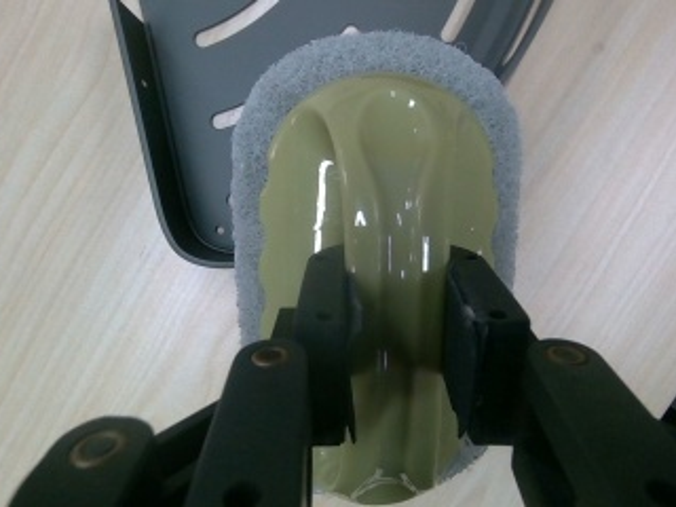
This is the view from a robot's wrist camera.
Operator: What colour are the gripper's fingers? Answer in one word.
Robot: Black
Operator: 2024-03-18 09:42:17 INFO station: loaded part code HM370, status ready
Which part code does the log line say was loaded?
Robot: HM370
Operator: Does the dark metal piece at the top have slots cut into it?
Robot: Yes, it has slots.
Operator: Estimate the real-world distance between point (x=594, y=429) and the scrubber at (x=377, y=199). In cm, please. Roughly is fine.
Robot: 5
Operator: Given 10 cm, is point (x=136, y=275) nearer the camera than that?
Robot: No
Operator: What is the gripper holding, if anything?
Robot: It is holding a scrubber by its shiny green plastic handle.
